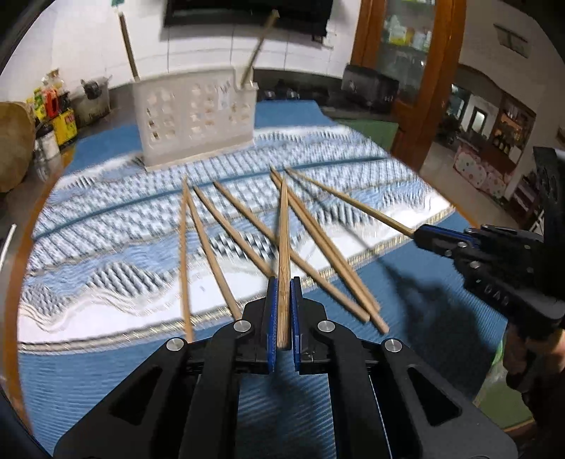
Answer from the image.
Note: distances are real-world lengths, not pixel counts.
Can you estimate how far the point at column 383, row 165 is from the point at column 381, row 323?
32.8 cm
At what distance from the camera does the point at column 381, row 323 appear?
15.7 cm
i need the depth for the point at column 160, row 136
25.2 cm
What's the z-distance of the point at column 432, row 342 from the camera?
14.8 cm
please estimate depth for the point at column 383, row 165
38.7 cm
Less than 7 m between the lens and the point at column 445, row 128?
yes
